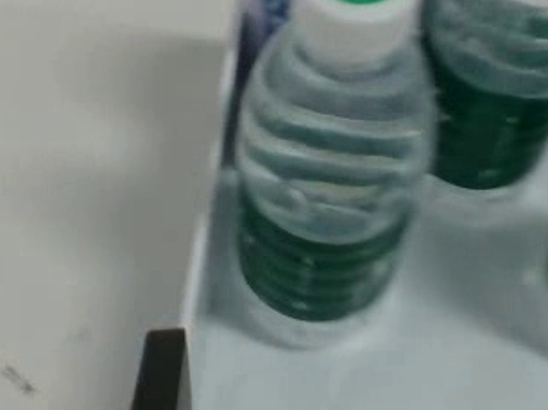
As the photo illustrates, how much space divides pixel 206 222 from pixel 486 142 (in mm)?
110

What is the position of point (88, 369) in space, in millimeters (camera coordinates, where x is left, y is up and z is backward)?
(72, -64, -416)

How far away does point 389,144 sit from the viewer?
30.8cm

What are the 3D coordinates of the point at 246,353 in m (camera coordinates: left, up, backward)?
(0.011, -0.058, -0.418)

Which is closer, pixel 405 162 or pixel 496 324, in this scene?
pixel 405 162

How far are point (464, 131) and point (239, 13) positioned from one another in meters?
0.093

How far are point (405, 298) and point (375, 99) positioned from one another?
156mm

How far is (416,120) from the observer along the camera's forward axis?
0.312 m

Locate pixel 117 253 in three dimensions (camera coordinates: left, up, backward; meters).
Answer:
(0.064, -0.020, -0.443)

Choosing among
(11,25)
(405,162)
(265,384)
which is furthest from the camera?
(11,25)

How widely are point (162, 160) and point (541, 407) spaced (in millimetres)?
186

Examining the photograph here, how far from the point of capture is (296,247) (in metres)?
0.343

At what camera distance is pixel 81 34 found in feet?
1.644

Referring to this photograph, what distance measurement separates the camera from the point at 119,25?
50.5 centimetres

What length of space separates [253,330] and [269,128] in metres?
0.136

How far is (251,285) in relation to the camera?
0.392 metres

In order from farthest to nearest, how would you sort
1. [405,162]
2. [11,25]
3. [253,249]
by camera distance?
[11,25]
[253,249]
[405,162]

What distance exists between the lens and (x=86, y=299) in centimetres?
43.1

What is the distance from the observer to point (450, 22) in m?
0.362

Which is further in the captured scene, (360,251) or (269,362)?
(269,362)

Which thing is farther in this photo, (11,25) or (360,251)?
(11,25)

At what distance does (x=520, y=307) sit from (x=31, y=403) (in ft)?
0.642

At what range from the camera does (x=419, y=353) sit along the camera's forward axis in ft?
1.388
